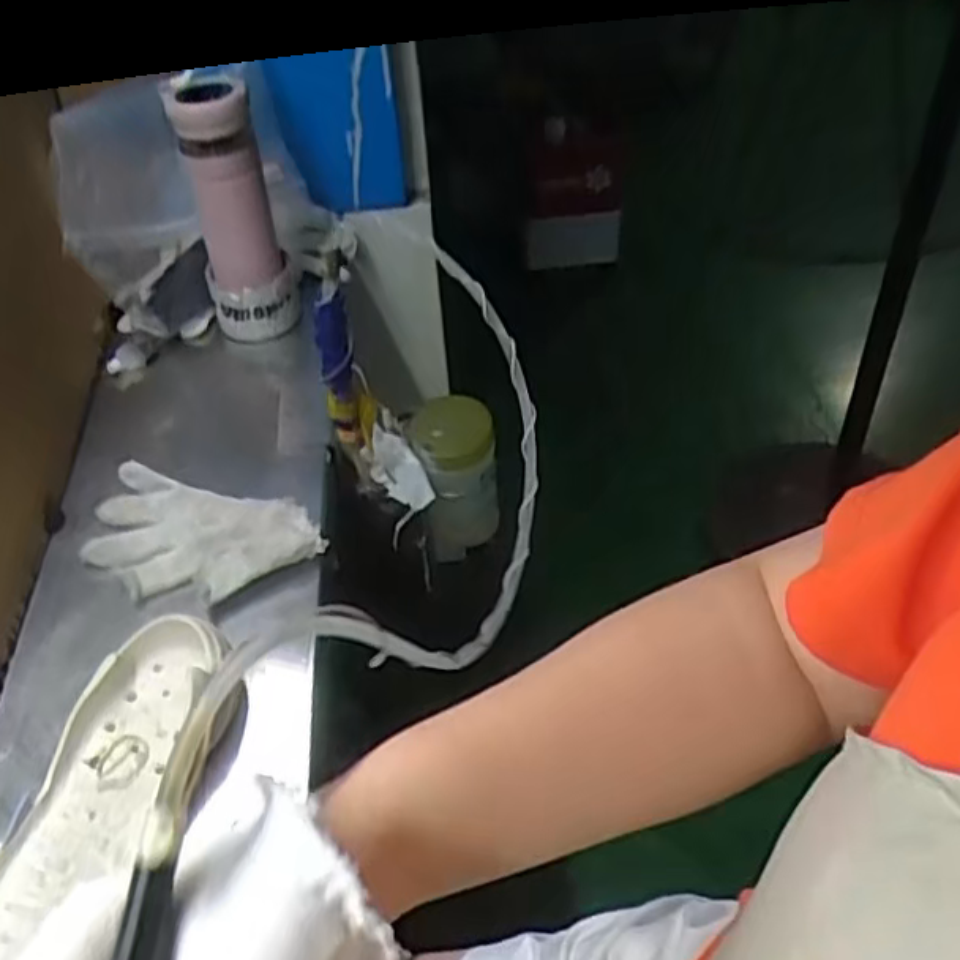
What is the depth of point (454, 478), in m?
0.84
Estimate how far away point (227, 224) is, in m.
0.78
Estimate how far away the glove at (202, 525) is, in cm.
67.9
